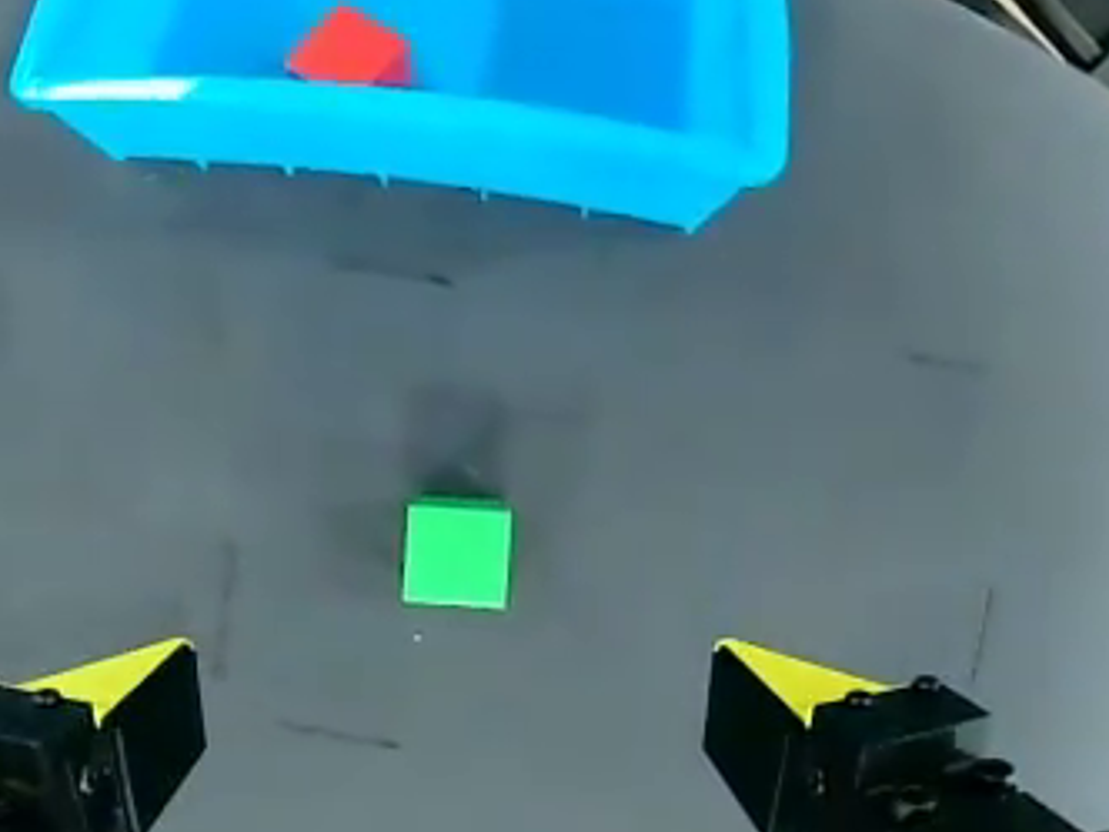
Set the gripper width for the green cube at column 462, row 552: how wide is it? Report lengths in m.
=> 0.031
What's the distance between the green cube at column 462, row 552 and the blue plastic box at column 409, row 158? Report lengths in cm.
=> 11.8
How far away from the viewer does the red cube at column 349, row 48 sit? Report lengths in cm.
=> 20.3
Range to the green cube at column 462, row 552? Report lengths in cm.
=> 19.7
